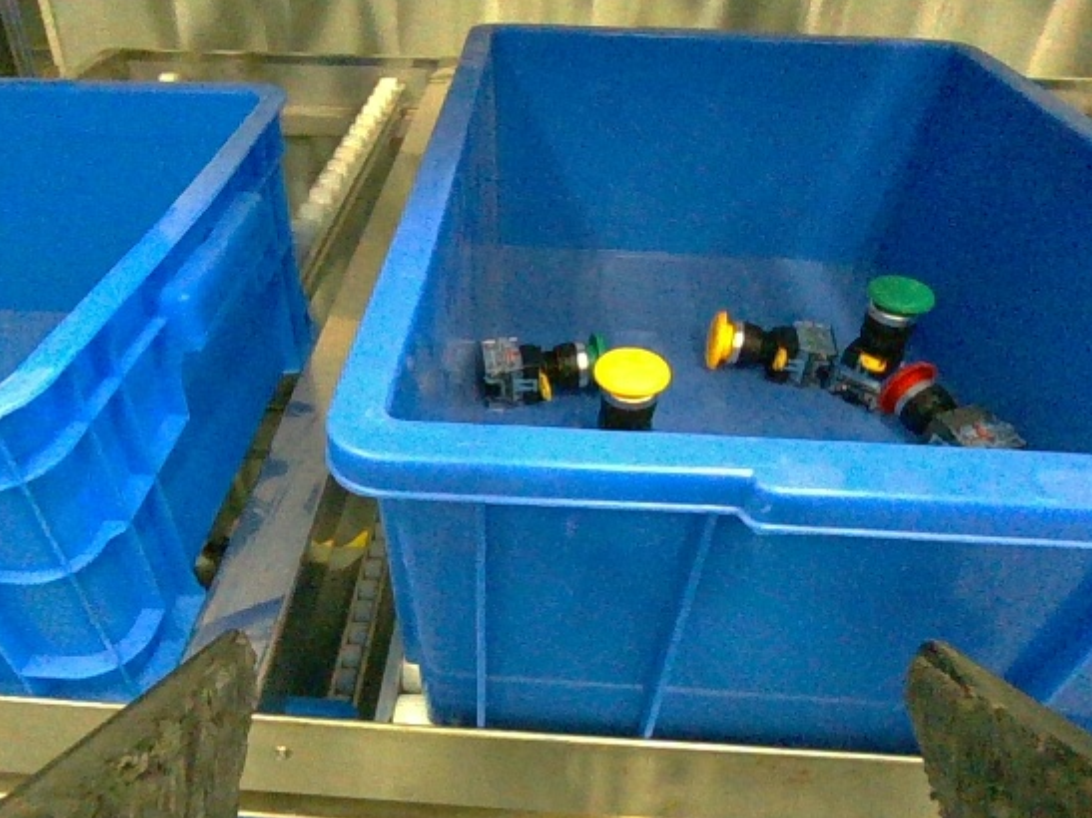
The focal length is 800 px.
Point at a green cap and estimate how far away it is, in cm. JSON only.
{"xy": [897, 294], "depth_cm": 49.5}
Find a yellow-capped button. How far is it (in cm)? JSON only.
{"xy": [627, 372], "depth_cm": 42.3}
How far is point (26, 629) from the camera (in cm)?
30.4
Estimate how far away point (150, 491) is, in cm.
32.8
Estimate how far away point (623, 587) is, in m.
0.263
